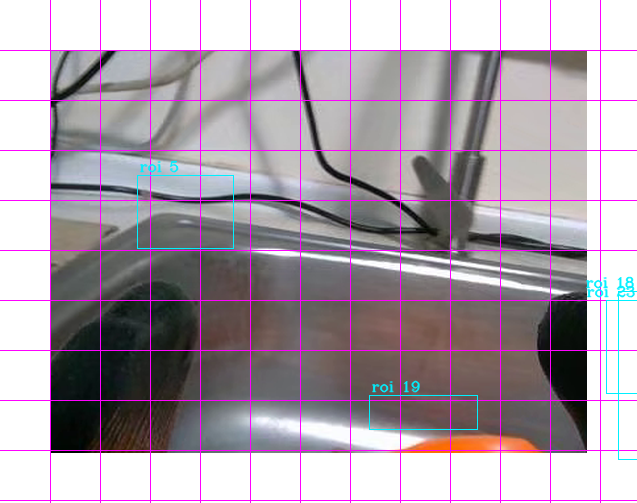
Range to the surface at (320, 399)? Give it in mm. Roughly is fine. 472 millimetres
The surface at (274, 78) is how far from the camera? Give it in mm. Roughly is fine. 506 millimetres
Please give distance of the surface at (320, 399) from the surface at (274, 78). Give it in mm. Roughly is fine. 304 millimetres
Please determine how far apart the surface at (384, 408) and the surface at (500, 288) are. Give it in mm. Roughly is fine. 149 millimetres
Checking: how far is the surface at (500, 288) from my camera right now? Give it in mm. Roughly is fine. 438 millimetres
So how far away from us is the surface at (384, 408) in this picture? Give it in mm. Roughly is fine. 472 millimetres
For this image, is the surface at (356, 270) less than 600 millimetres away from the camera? yep
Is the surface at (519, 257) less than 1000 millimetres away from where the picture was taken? yep
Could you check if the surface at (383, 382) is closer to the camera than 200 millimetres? nope
